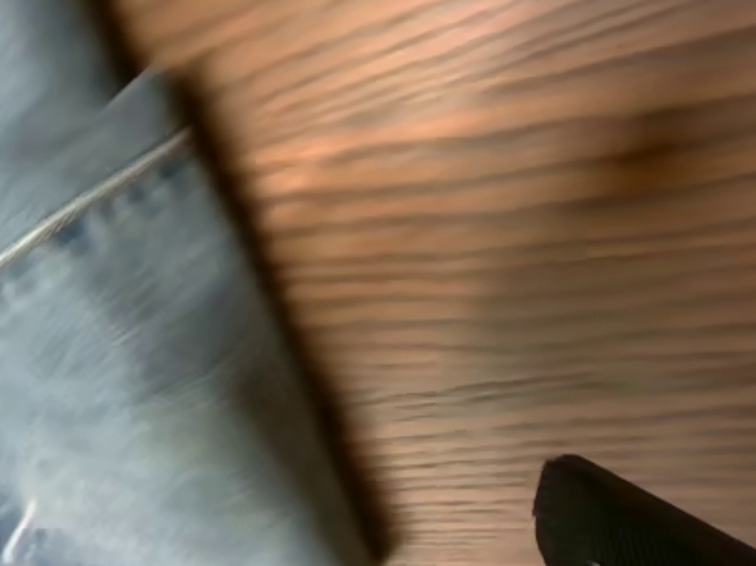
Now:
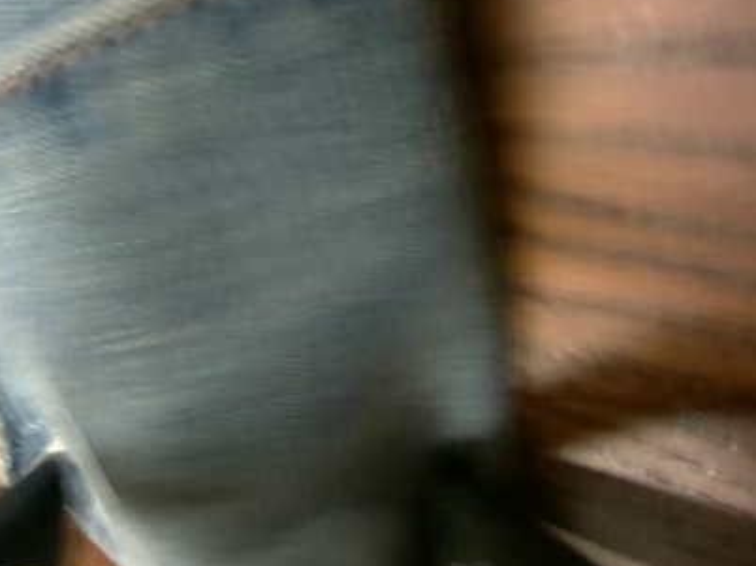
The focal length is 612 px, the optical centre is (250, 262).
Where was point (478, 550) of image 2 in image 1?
on the gripper
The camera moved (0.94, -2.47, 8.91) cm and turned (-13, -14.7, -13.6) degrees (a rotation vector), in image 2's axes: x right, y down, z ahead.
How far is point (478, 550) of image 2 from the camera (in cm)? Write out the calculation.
In image 1: it moves with the camera, so can't triangulate
Depth by eye ≈ 7.1 cm
